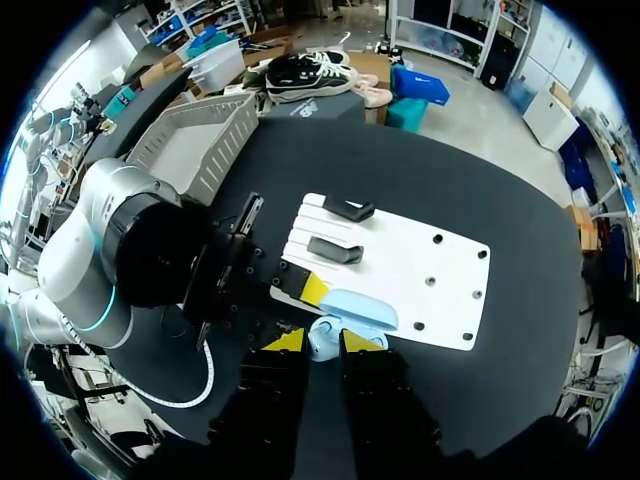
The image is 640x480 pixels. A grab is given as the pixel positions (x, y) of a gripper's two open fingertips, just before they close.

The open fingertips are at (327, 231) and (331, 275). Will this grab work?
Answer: Yes

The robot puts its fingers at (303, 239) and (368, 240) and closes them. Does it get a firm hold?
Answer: No

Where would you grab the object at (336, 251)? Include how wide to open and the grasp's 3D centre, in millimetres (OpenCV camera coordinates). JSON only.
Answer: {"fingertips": [[302, 253], [368, 252]], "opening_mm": 85, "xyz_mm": [14, 3, 270]}

